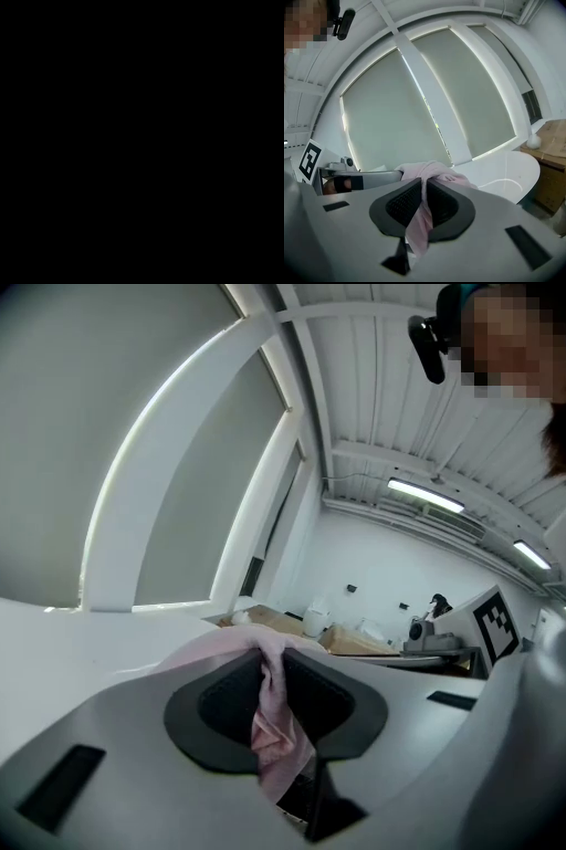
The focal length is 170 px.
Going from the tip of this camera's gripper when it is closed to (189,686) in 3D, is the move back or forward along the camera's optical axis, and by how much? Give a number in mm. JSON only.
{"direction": "back", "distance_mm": 55}

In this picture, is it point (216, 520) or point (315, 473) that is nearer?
point (216, 520)

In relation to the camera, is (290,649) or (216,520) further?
(216,520)

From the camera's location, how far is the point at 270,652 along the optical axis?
0.342 feet

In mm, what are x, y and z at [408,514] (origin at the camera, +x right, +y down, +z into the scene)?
(2228, -925, 2531)

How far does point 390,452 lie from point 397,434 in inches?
11.06

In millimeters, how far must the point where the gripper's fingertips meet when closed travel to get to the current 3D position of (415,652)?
142

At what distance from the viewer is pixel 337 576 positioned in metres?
3.230

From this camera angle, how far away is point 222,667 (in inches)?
3.00

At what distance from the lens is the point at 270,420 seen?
1.237 m

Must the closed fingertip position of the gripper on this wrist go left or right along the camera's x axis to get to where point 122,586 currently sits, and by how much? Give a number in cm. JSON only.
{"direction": "left", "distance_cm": 68.1}

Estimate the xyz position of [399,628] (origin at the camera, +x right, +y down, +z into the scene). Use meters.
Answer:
(2.234, 1.158, 2.748)

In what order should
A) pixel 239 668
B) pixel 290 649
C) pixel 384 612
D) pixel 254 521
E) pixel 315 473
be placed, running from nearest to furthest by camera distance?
pixel 239 668 < pixel 290 649 < pixel 254 521 < pixel 315 473 < pixel 384 612

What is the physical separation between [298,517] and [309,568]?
1399 millimetres

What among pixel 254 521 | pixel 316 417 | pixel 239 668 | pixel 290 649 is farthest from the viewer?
pixel 316 417

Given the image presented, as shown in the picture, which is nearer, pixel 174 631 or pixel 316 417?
pixel 174 631

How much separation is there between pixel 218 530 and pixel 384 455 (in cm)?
220.3

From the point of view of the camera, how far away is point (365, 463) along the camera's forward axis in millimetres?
2186

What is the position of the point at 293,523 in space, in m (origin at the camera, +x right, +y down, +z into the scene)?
(0.141, -0.576, 2.157)

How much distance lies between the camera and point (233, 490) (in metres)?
1.221

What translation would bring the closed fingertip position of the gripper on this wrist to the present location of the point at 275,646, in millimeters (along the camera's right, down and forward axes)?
(-5, 0, -2)

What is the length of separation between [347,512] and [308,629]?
2.441 meters

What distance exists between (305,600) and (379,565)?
1614mm

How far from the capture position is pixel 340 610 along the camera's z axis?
123.73 inches

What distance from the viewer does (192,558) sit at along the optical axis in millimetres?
1076

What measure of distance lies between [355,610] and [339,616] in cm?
31.8

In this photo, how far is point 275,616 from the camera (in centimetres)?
141.2
